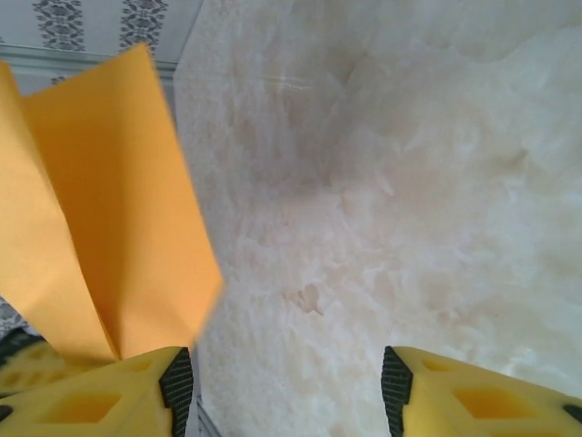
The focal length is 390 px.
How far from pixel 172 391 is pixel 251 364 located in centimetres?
45.2

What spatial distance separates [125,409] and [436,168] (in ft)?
0.624

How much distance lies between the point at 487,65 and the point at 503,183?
2.18 inches

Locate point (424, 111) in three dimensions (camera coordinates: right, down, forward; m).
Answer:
(0.074, -0.059, 0.214)

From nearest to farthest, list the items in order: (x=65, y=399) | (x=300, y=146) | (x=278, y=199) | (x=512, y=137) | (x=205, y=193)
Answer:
(x=65, y=399) → (x=512, y=137) → (x=300, y=146) → (x=278, y=199) → (x=205, y=193)

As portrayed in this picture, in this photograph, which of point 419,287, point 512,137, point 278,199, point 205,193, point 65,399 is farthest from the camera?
point 205,193

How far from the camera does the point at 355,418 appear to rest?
296 millimetres

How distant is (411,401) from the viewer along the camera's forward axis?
74 mm

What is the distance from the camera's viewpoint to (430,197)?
0.215 metres

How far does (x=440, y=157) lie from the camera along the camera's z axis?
0.206 meters

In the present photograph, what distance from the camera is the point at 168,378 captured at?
0.256ft

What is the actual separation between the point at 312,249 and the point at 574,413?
0.913 feet

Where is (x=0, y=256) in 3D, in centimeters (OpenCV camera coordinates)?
(-12.3, 1.6, 15.9)

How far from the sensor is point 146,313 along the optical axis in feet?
0.578

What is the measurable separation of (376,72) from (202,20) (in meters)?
0.448

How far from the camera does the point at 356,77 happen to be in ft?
0.871

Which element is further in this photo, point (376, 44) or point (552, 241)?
point (376, 44)

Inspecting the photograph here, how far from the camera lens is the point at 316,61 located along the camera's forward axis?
0.308 metres

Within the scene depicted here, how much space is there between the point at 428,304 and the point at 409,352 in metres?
0.147

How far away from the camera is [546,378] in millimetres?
164

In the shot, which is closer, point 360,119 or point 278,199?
point 360,119

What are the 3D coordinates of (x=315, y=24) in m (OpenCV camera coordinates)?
(0.019, -0.155, 0.306)

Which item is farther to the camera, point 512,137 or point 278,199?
point 278,199
